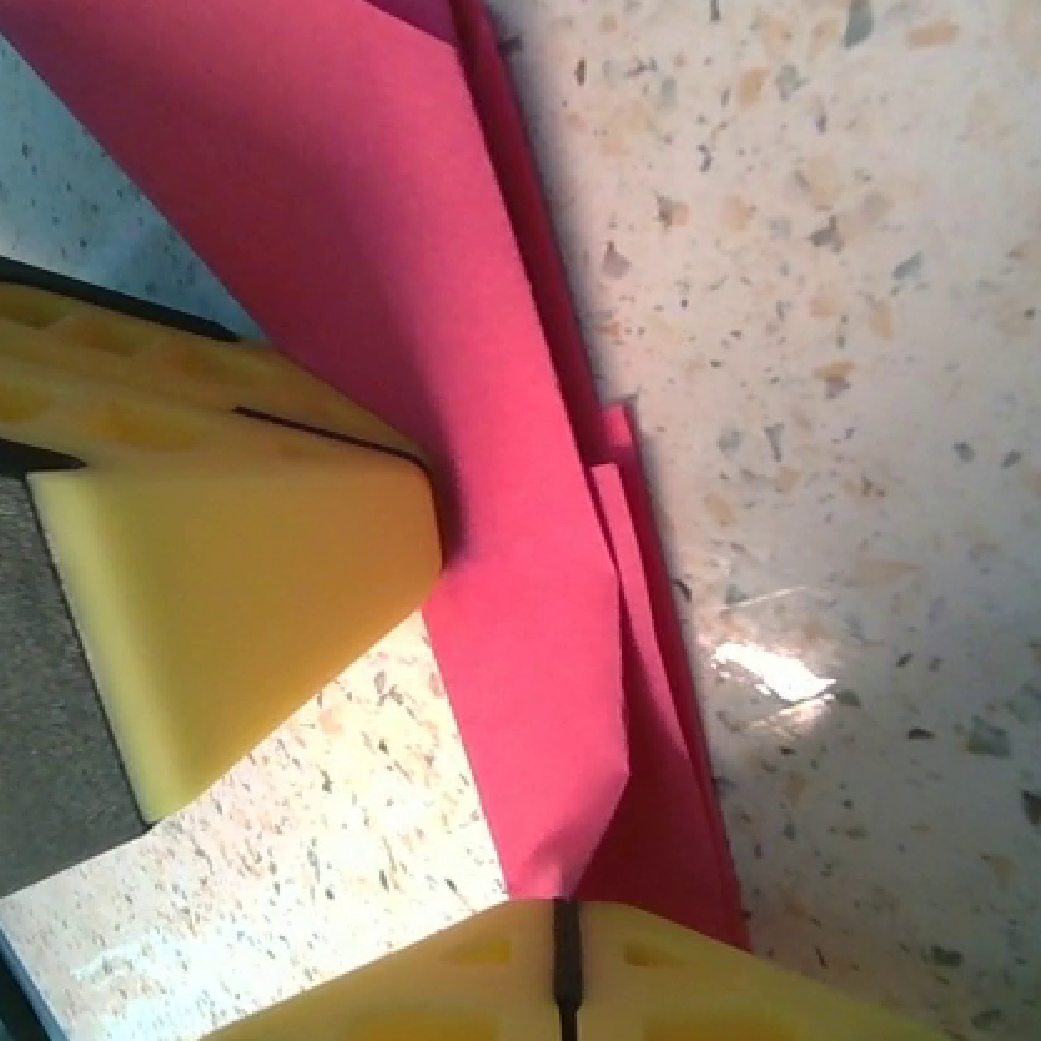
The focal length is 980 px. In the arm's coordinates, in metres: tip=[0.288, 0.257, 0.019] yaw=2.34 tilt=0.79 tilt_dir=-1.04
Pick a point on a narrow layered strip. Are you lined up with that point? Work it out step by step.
Narrow layered strip: at (428, 355)
Where the gripper would land if lowered vertically: (636, 907)
Offset right in the picture ≈ -0.026 m
Offset up in the picture ≈ 0.054 m
Picture right, in the arm's axes = (cos(yaw), sin(yaw)) = (cos(2.34), sin(2.34)) = (-0.696, 0.718)
Picture up, in the arm's axes = (-sin(yaw), cos(yaw)) = (-0.718, -0.696)
Move = offset right × picture right + offset up × picture up = -0.026 × (-0.696, 0.718) + 0.054 × (-0.718, -0.696) = (-0.021, -0.056) m
Target = tip + move = (0.288, 0.257) + (-0.021, -0.056) = (0.267, 0.201) m
Distance to move = √((-0.021)² + (-0.056)²) = 0.060 m
Lined up (within 0.02 m)? 0.060 ≥ 0.02, so no
